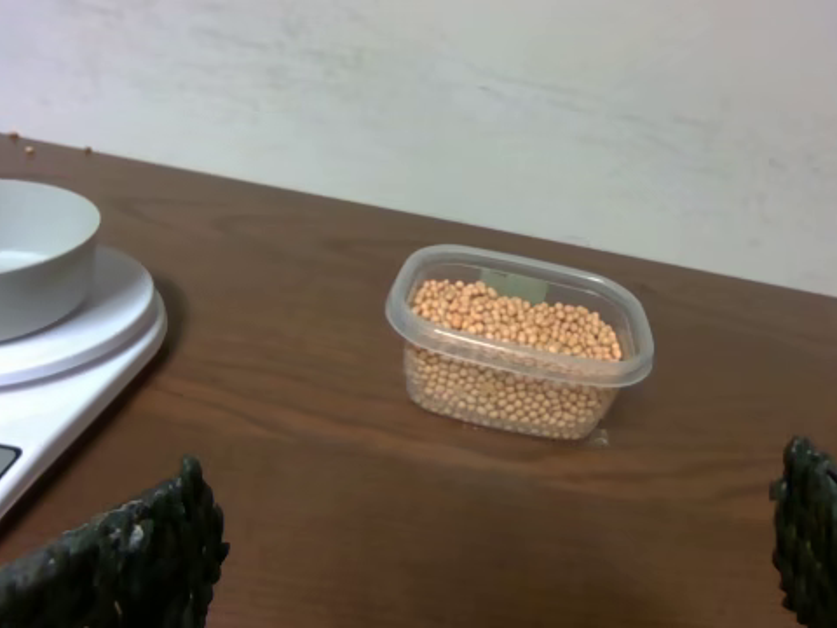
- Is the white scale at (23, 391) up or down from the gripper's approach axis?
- down
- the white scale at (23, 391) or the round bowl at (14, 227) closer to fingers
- the white scale
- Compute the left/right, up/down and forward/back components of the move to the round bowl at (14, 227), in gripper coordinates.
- left: 28.2 cm, down: 2.2 cm and forward: 25.1 cm
